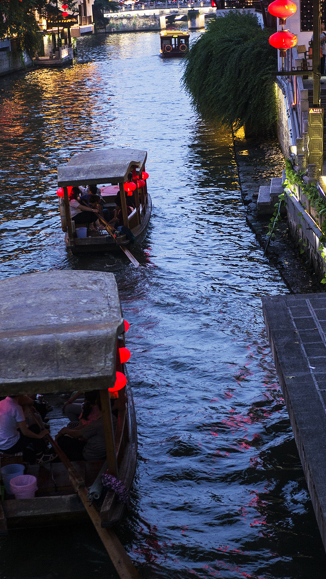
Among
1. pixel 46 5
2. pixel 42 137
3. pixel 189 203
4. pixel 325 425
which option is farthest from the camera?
pixel 46 5

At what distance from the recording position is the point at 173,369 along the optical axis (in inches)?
431

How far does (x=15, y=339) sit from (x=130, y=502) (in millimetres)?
2444

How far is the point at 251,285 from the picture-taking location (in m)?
13.8

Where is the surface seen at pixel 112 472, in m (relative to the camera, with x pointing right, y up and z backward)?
(-0.49, -1.77, -7.18)

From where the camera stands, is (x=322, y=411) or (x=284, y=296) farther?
(x=284, y=296)

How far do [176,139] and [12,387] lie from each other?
76.4 feet

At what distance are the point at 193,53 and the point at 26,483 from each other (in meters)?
22.7

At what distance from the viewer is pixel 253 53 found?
23700mm

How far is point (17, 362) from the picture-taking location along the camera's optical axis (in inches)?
259

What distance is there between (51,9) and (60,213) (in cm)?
5006

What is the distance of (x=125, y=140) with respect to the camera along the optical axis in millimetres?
28801

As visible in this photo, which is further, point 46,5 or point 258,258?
point 46,5

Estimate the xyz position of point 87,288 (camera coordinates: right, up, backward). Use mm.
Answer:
(-815, 9, -8008)

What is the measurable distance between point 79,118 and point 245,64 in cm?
1291

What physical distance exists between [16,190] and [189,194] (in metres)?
5.34

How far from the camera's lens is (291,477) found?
8.27 m

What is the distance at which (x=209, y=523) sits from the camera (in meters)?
7.72

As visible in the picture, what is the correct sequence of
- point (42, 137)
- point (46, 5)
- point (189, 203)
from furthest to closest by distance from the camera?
point (46, 5), point (42, 137), point (189, 203)

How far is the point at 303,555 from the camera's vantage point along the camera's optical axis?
7061mm

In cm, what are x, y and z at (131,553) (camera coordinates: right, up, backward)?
(-31, -257, -724)

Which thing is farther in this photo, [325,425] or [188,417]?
[188,417]

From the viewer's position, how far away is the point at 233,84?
77.9ft
